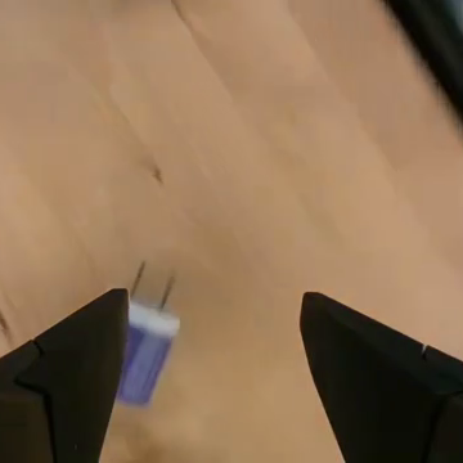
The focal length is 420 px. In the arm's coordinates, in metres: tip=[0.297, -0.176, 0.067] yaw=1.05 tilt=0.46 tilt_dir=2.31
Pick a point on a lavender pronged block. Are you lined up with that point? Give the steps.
Lavender pronged block: pixel (143, 358)
Going straight down, the gripper lands at: (174, 293)
Gap right in the picture ≈ -0.015 m
Gap up in the picture ≈ -0.021 m
Picture right, in the arm's axes = (cos(yaw), sin(yaw)) = (cos(1.05), sin(1.05)) = (0.498, 0.867)
Picture up, in the arm's axes = (-sin(yaw), cos(yaw)) = (-0.867, 0.498)
Move = gap right * picture right + gap up * picture up = -0.015 * (0.498, 0.867) + (-0.021) * (-0.867, 0.498) = (0.011, -0.023) m
New position = tip + move = (0.297, -0.176) + (0.011, -0.023) = (0.308, -0.199) m
Distance to move = sqrt(0.011^2 + (-0.023)^2) = 0.025 m
Lined up (within 0.02 m)? 0.025 >= 0.02, so no
